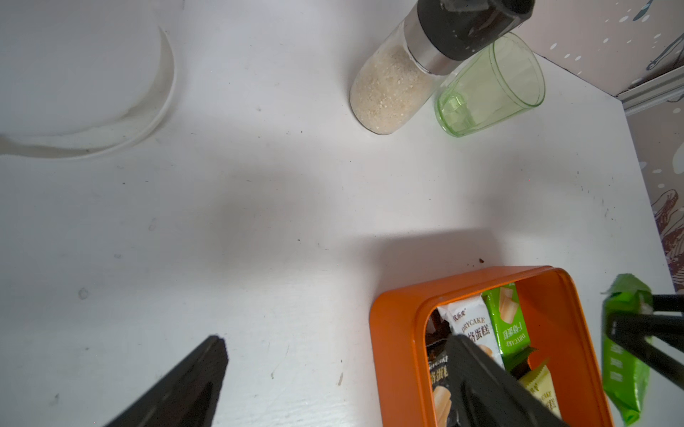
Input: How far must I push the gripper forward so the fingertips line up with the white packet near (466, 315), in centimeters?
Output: Around 7.3 centimeters forward.
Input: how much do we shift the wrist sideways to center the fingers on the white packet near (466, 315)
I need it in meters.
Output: Estimate: 0.103 meters to the right.
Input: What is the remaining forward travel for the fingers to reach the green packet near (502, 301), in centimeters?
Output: 10.7 centimeters or so.
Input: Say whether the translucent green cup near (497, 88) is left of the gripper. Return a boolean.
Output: False
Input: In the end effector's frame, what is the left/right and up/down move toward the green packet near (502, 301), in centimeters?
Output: The gripper should go 15.9 centimeters to the right and 9.2 centimeters down.
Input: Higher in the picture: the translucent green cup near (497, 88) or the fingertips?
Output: In the picture, the translucent green cup near (497, 88) appears higher than the fingertips.
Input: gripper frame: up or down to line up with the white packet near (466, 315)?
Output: For pointing at the white packet near (466, 315), the required vertical shift in gripper coordinates is down.
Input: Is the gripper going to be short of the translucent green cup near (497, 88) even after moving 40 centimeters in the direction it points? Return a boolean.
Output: False
